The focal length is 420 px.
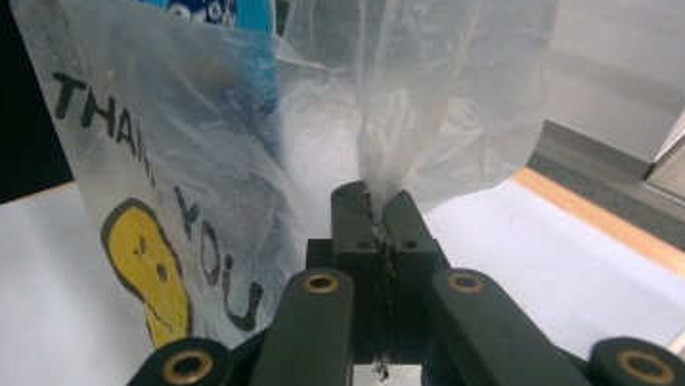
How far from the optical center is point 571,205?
440 mm

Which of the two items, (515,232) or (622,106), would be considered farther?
(622,106)

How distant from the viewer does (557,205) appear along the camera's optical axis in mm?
437

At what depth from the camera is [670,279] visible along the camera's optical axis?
0.350 metres

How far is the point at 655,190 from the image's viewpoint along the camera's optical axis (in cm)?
148.5

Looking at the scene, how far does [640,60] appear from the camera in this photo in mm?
1394

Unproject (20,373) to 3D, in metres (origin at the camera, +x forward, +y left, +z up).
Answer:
(0.269, 0.215, -0.120)

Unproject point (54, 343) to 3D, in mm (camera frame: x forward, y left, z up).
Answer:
(287, 204, -106)

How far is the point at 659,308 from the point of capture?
32.7cm

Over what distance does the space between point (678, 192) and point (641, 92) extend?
0.378 meters

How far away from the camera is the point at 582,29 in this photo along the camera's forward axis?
148.7 cm

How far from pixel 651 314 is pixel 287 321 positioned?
1.198ft

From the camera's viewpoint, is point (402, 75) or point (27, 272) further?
point (27, 272)

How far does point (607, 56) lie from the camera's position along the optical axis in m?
1.462

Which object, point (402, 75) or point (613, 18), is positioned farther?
point (613, 18)

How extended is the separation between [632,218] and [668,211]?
0.150 meters

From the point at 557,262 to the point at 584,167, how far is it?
56.27 inches
